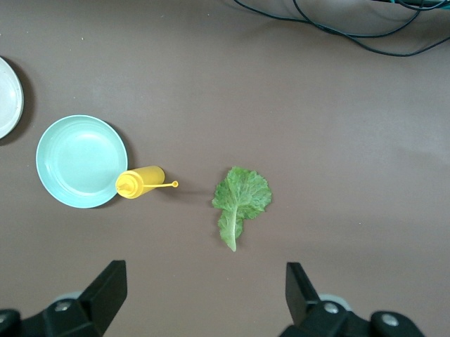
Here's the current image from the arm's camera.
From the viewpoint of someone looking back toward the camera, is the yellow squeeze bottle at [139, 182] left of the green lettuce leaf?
no

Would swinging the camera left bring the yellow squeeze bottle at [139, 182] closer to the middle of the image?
yes

